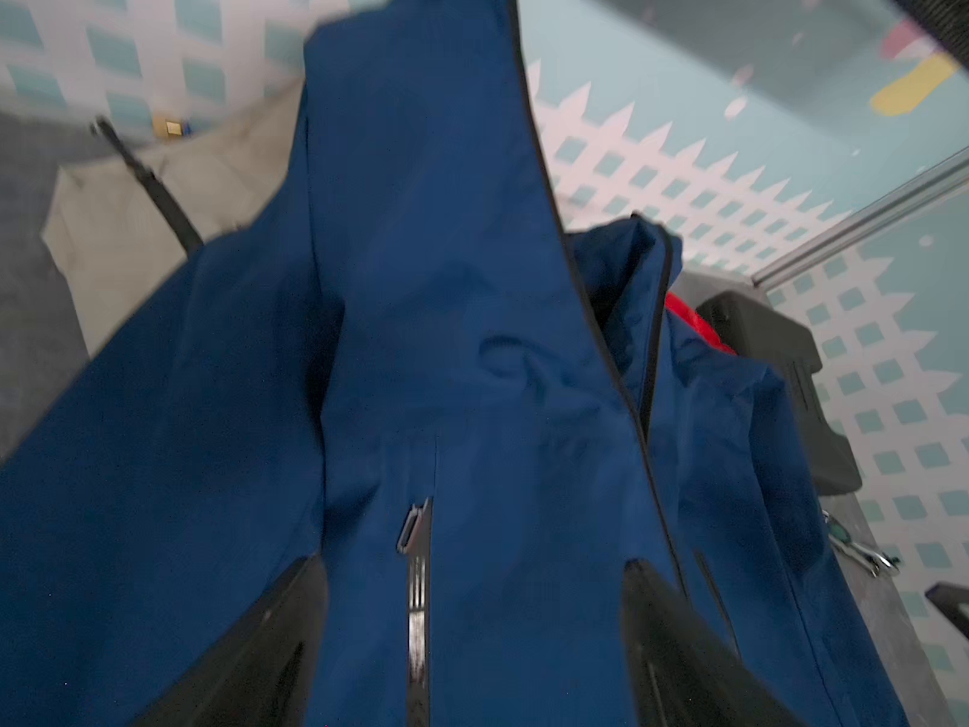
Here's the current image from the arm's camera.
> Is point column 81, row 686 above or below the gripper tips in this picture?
Point column 81, row 686 appears below the gripper tips in the picture.
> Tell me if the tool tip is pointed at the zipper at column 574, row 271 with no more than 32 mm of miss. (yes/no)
no
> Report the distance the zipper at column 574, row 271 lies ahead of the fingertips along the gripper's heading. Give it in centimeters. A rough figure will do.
That'd be 22 cm.
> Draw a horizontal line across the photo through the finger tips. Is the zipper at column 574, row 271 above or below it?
In the photo, the zipper at column 574, row 271 is above the finger tips.
